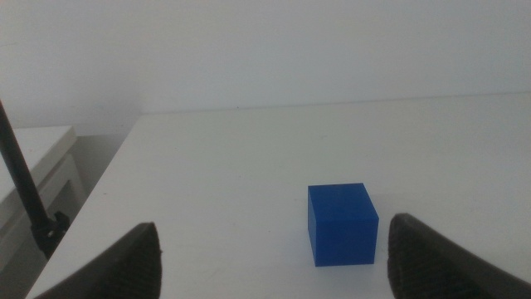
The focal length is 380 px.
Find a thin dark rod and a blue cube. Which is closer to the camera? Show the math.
Thin dark rod: pixel (20, 179), depth ~ 40.0 cm
Blue cube: pixel (342, 224), depth ~ 29.5 cm
Depths: 29.5 < 40.0
Closer: blue cube
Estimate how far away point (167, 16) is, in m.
0.559
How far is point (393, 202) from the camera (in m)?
0.392
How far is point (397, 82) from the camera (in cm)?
61.7
